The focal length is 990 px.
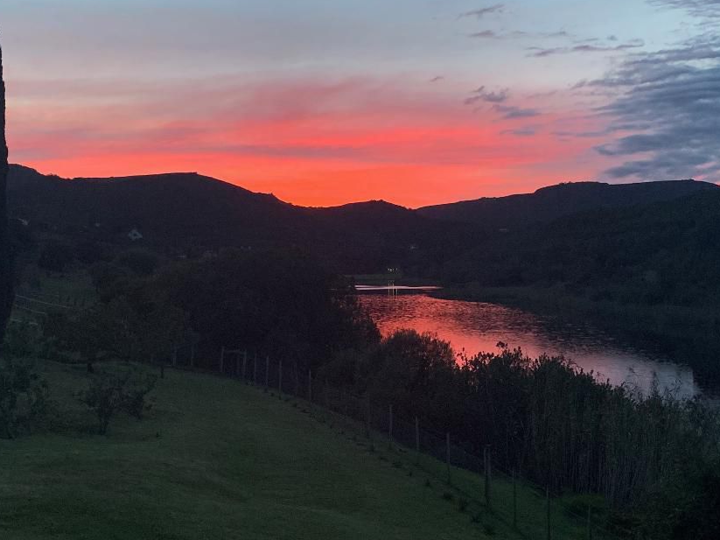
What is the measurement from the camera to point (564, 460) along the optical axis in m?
33.7

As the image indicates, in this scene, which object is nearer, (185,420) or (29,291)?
(185,420)

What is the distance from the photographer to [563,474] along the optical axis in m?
33.8

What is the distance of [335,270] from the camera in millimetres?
61027

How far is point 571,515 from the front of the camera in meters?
27.0

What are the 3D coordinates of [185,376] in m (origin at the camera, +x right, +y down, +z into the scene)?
(-7.71, 4.73, 43.71)

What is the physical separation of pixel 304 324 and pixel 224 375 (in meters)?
7.27

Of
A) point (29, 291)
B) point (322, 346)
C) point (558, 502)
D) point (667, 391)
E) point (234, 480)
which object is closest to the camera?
point (234, 480)

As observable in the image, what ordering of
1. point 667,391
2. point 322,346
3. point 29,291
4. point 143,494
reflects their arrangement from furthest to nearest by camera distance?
point 29,291
point 322,346
point 667,391
point 143,494

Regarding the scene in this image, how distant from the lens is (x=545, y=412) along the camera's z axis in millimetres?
34567

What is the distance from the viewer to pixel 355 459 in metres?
26.5

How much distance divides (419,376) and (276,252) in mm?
17756

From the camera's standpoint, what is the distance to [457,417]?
39.3 meters

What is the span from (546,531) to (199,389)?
20.9m

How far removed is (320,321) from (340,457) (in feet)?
97.0

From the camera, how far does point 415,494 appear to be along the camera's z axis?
22942 mm

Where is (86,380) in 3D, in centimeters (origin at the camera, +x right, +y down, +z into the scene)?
(-1000, 405, 3625)

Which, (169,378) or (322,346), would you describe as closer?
(169,378)

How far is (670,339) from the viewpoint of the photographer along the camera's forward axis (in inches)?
3073

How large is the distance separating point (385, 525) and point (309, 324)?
3668cm

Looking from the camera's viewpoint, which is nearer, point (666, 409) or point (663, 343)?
point (666, 409)

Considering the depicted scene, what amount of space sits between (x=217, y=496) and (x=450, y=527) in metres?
4.81

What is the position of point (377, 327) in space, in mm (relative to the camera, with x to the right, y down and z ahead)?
(1083, 3599, 61243)
